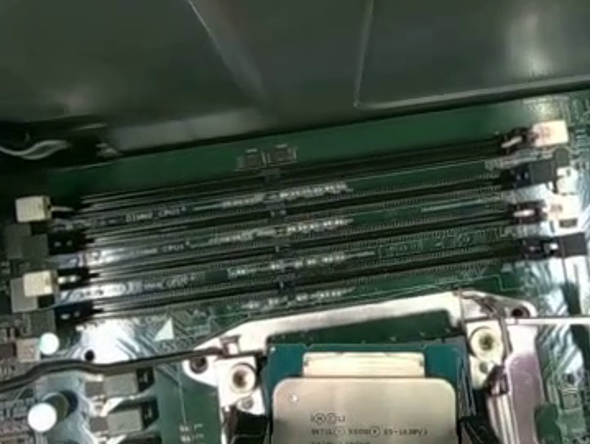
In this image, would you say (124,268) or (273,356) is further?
(124,268)

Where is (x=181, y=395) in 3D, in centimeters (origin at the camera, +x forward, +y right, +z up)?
(19.4, -3.3, -5.0)

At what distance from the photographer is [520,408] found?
0.179 m

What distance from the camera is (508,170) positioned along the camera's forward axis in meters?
0.185

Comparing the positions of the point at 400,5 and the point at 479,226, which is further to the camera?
the point at 479,226

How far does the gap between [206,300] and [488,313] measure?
8.2cm

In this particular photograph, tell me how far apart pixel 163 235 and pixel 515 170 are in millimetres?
104

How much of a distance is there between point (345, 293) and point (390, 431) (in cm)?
5.0

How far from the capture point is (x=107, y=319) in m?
0.195

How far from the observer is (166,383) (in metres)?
0.194

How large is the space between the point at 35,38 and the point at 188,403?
12.3 cm

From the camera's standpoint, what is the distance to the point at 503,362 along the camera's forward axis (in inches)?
7.16

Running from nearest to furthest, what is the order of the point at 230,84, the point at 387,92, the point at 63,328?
the point at 230,84
the point at 387,92
the point at 63,328

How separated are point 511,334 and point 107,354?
0.385 ft

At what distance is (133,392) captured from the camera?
188 millimetres

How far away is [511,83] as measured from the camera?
0.180m

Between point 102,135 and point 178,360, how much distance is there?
2.71 inches

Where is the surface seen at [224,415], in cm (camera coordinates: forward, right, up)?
(18.8, -2.0, -5.4)

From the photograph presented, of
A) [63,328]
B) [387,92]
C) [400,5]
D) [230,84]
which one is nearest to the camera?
[400,5]

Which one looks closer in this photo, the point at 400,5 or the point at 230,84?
the point at 400,5

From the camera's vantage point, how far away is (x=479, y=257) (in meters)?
0.187

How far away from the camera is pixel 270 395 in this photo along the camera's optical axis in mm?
152

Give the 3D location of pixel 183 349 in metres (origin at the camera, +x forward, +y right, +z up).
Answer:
(0.194, -0.032, -0.037)
